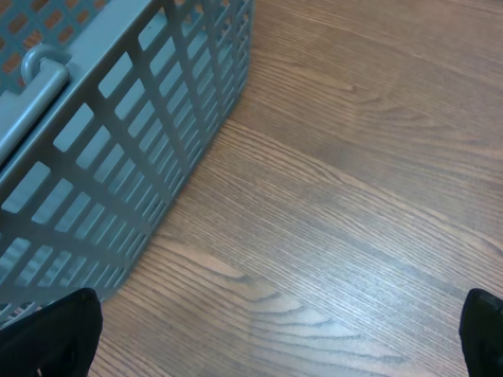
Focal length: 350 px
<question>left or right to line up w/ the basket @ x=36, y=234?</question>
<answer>left</answer>
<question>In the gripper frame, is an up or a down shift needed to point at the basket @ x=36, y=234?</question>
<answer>down</answer>
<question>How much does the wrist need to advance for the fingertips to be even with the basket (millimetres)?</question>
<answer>84 mm</answer>
